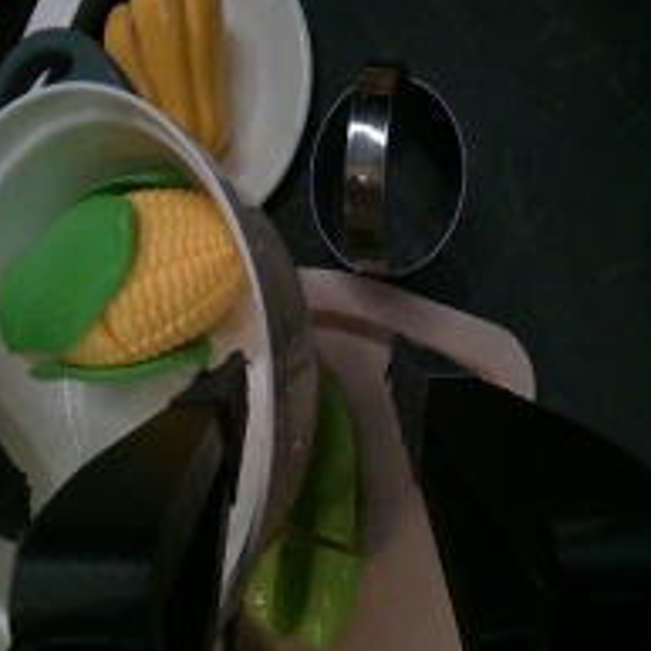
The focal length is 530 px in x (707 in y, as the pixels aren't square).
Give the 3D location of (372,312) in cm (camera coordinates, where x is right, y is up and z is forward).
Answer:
(2.0, 0.4, 22.9)

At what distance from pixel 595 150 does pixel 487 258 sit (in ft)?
0.171

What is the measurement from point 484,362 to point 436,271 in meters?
0.035

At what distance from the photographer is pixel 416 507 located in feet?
0.759

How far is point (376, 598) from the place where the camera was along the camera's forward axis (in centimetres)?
23.5

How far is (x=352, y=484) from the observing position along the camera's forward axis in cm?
23.3

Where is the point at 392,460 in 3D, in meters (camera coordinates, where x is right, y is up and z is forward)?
(0.029, -0.044, 0.236)

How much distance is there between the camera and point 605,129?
0.705 ft

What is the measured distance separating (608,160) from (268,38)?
0.149m

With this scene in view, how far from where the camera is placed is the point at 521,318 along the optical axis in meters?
0.222

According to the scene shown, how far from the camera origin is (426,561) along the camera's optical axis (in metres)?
0.229

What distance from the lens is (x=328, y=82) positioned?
0.788ft

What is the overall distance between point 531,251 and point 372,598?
130 mm

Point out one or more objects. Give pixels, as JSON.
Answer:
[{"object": "small black pan", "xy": [386, 156]}, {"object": "yellow corn cob", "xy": [160, 278]}]

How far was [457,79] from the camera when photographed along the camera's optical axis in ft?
0.745
